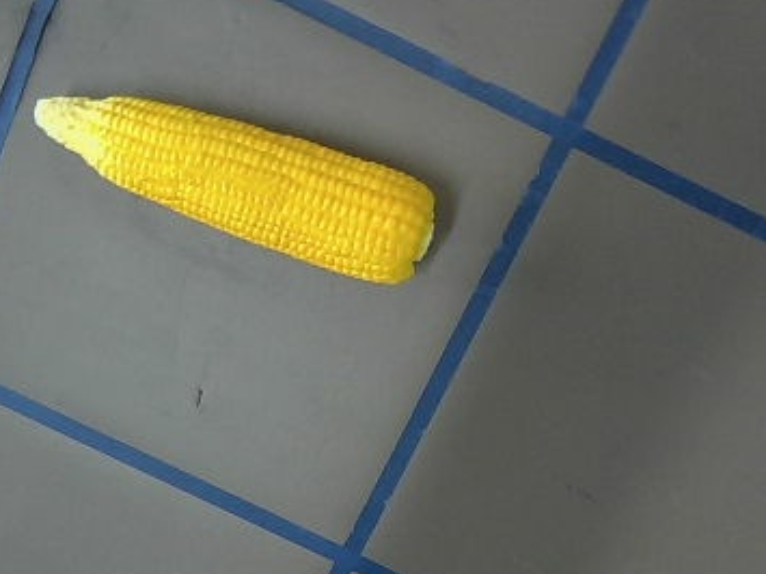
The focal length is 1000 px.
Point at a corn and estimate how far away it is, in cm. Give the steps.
Location: (342, 212)
Opposite edges: (36, 111), (427, 241)
Apparent size = √((427 - 36)² + (241 - 111)²) = 412 px
Physical size ≈ 18.3 cm
Distance from the camera = focal length · physical size / apparent size = 1000 · 18.3 / 412 = 44.4 cm
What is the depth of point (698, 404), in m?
0.478
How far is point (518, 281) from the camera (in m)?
0.471
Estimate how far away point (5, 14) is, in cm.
45.9
